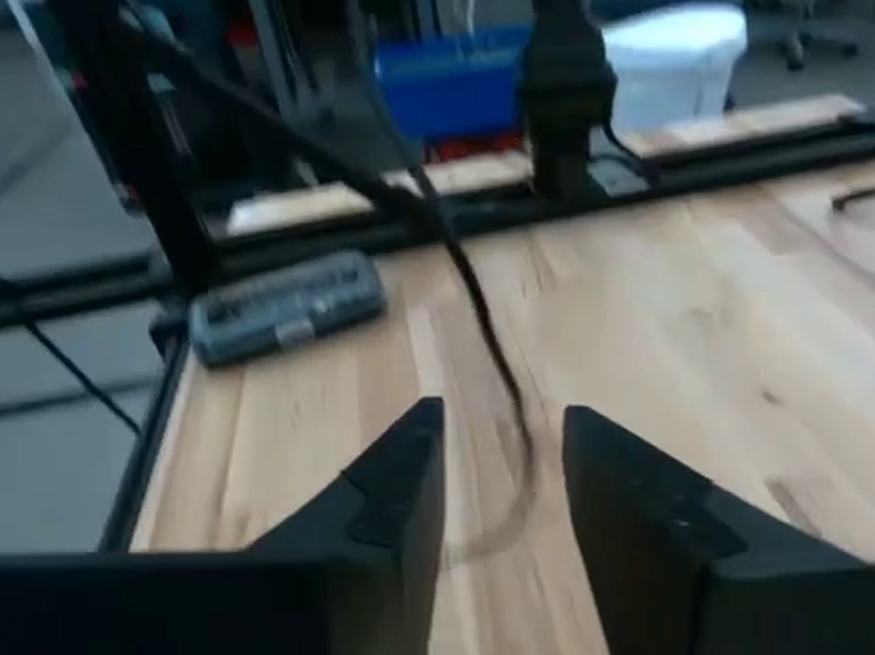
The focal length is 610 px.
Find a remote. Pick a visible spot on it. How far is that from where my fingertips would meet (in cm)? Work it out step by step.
Where the fingertips would meet: pixel (510, 426), depth ≈ 10.9 cm
Remote: pixel (257, 317), depth ≈ 47.2 cm
Ahead = object depth − fingertip depth = 47.2 − 10.9 = 36.3 cm
Right of the fingertips ≈ -16.2 cm
Down from the fingertips ≈ -2.3 cm
Straight-line distance = √(ahead² + right² + down²) = √(36.3² + (-16.2)² + (-2.3)²) = 39.8 cm
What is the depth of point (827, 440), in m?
0.348
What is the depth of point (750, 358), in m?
0.409
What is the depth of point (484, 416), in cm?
39.9
